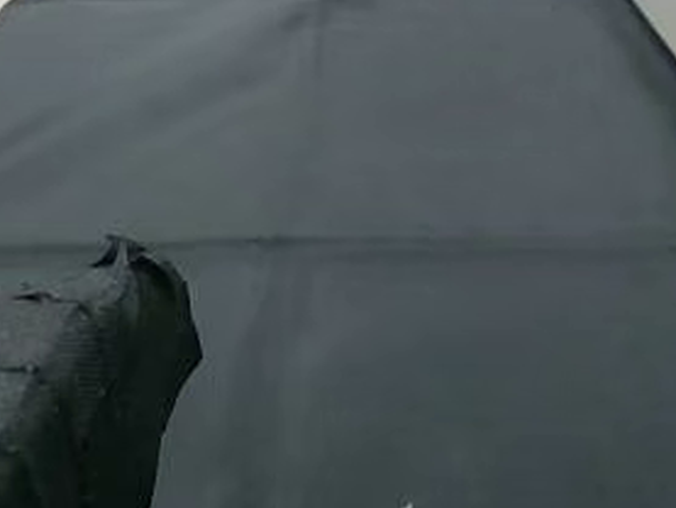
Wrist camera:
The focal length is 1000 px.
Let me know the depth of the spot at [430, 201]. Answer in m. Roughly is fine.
Approximately 0.30 m.
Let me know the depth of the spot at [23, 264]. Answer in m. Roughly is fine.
Approximately 0.29 m.
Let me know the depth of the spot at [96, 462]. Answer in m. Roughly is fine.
Approximately 0.08 m.
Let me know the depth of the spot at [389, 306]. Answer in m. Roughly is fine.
Approximately 0.26 m.
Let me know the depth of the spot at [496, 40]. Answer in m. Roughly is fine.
Approximately 0.41 m.
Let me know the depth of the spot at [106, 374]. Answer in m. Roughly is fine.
Approximately 0.09 m.
